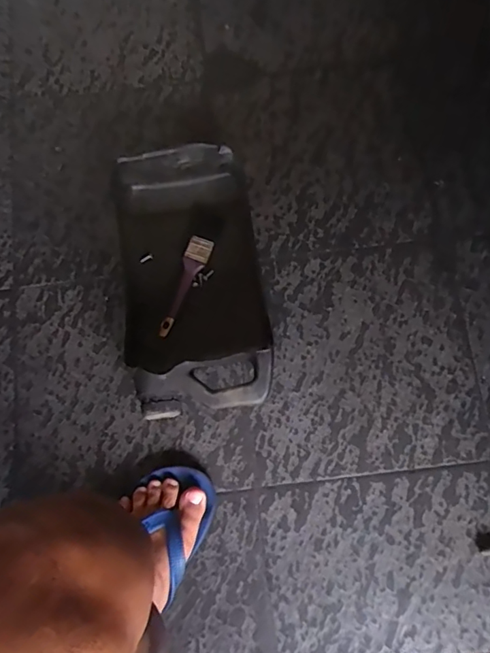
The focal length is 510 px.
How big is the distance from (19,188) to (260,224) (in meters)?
0.34

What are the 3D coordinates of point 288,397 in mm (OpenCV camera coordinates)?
(55, 91, 653)

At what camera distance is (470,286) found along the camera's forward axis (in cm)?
67.8

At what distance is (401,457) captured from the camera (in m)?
0.63

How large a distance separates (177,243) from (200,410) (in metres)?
0.23

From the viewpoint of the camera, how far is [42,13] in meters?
0.79

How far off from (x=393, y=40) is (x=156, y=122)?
37.5 centimetres

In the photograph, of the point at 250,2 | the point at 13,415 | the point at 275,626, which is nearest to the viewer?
the point at 275,626

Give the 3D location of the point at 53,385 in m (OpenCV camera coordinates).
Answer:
(-0.250, 0.077, 0.664)

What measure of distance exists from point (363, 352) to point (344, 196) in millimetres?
220

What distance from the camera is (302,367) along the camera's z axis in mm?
661

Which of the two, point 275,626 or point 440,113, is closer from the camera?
point 275,626

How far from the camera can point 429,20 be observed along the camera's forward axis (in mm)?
759

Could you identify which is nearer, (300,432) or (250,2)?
(300,432)

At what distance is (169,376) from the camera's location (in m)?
0.57

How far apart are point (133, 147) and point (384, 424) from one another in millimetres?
515

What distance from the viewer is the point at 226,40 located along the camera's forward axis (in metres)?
0.77

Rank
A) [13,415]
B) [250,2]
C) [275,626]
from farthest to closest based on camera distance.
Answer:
[250,2] → [13,415] → [275,626]

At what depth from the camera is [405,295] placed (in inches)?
26.69

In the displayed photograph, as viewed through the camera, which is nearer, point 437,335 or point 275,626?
point 275,626

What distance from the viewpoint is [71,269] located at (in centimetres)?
68.6

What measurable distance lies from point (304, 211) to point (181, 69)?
0.29 meters

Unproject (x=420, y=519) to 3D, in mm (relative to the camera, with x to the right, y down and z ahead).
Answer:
(211, 233, 614)
